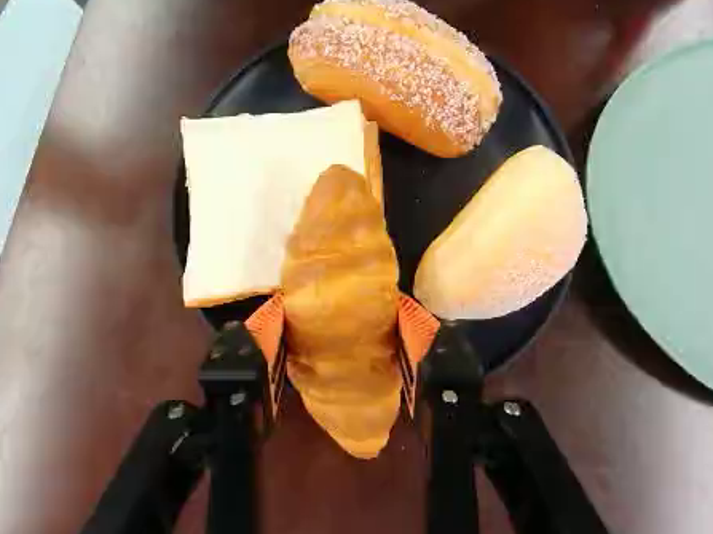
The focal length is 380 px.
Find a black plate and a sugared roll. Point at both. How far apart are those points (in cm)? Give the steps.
Black plate: at (429, 187), depth ≈ 25.7 cm
Sugared roll: at (377, 50), depth ≈ 21.3 cm
Gap across the image ≈ 8.0 cm
Depth gap = 25.7 - 21.3 = 4.4 cm
Straight-line distance = sqrt(gap across the image^2 + depth gap^2) = sqrt(8.0^2 + 4.4^2) = 9.1 cm
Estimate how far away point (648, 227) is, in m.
0.24
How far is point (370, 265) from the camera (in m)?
0.17
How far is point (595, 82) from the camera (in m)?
0.27
